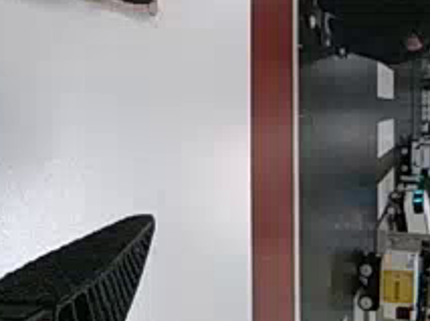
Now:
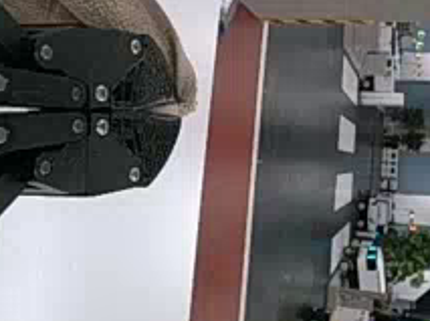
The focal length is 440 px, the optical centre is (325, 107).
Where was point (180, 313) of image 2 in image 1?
[242, 301]
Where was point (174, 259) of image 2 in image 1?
[230, 248]
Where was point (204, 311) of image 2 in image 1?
[261, 264]
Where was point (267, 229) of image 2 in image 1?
[314, 181]
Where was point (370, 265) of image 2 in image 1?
[417, 208]
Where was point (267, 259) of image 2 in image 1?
[316, 210]
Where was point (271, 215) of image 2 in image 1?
[317, 167]
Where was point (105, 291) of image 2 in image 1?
[162, 297]
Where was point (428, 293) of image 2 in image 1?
out of view
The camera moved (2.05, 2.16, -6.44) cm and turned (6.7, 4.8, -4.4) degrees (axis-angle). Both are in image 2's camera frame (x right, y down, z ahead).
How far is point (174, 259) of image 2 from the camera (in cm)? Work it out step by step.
Match in image 1: (230, 248)
Lens distortion: small
With the camera's turn undone = (230, 248) rotated by (-6.7, -4.8, 4.4) degrees = (172, 301)
Parallax in y = 301 - 259 = 42 px
Pixels from centre = 301 - 107 = 194 px
Depth = (focal length * move down - pixels from centre * move ahead) / parallax = (440 * 2.16 - 194 * (-6.44)) / 42 = (950.4 - (-1249.36)) / 42 = 2199.76 / 42 = 52.4 cm
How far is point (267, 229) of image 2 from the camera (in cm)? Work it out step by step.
Match in image 1: (314, 181)
Lens distortion: small
With the camera's turn undone = (314, 181) rotated by (-6.7, -4.8, 4.4) degrees = (268, 233)
Parallax in y = 233 - 229 = 4 px, too small to triangulate
Depth by eye ≈ 353.0 cm
